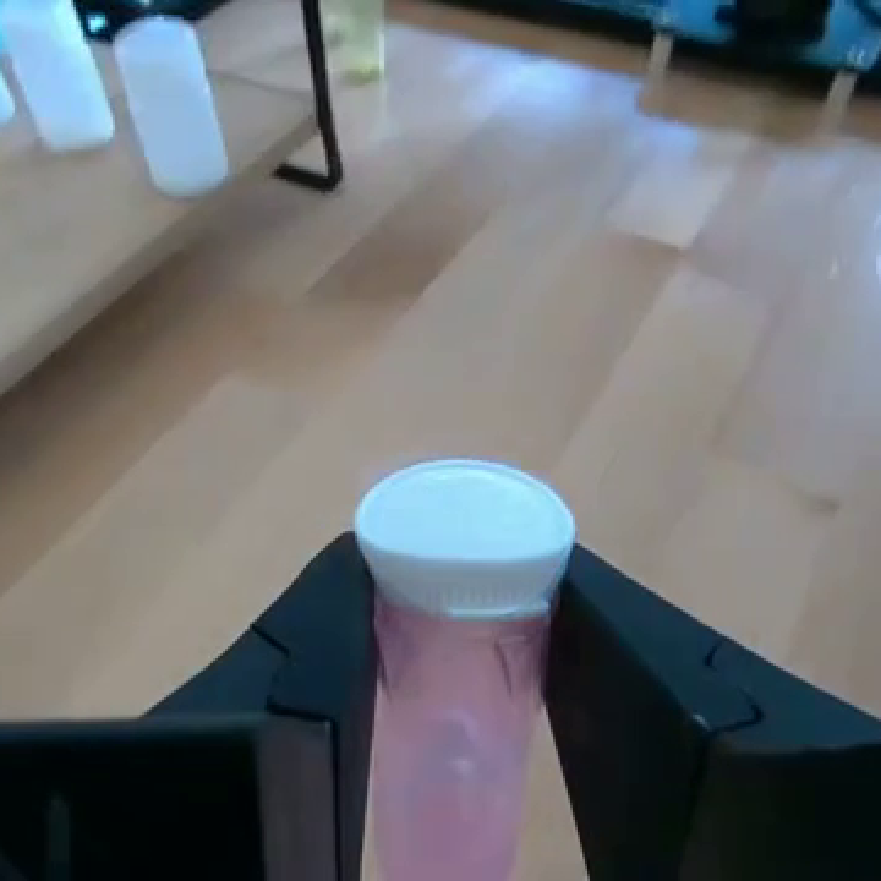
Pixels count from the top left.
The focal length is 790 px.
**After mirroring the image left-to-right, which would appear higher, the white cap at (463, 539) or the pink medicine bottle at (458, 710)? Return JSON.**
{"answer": "the white cap"}

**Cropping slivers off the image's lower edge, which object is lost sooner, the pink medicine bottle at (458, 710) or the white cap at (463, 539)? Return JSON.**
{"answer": "the pink medicine bottle"}

